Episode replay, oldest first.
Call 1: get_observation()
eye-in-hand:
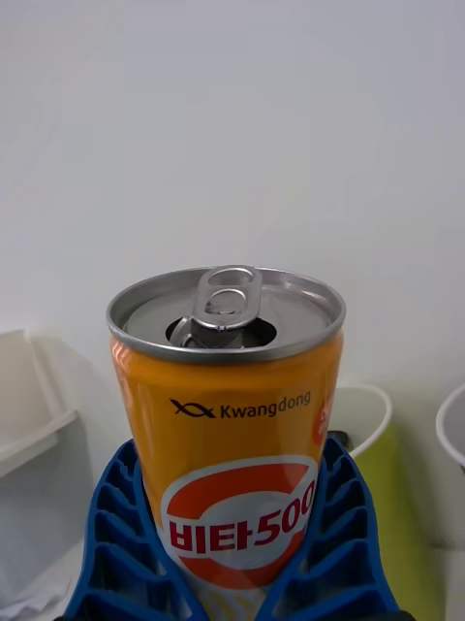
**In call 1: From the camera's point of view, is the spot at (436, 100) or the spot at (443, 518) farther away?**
spot at (443, 518)

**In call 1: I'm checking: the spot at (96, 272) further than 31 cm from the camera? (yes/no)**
yes

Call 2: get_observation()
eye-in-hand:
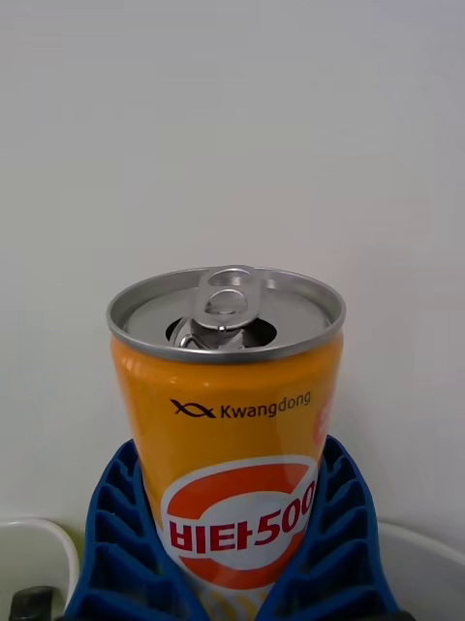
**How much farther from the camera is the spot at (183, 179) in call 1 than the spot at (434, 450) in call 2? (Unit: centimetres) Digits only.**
31.7

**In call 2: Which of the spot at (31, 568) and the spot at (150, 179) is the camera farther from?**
spot at (31, 568)

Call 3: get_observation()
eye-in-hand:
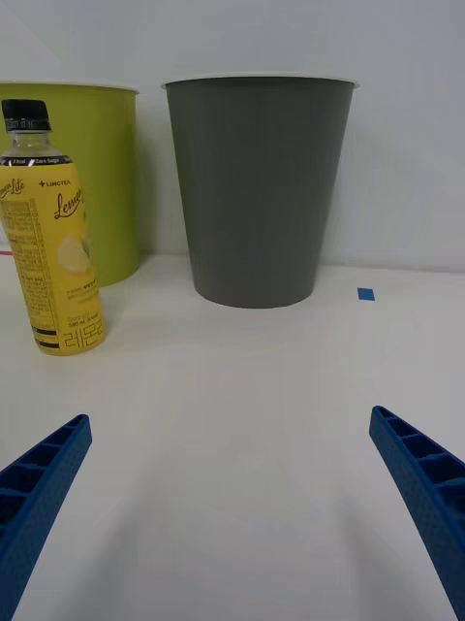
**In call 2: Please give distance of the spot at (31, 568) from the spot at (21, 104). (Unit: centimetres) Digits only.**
32.0

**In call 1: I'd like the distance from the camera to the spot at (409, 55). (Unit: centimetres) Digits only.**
34.8

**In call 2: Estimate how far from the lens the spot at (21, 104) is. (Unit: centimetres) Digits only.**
18.8

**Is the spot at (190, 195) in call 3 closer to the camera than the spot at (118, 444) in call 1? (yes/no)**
yes

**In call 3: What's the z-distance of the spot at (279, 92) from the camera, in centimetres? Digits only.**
32.7

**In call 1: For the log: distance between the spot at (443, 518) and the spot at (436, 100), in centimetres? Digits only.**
46.9

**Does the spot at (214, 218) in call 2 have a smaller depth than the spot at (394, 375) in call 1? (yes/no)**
yes

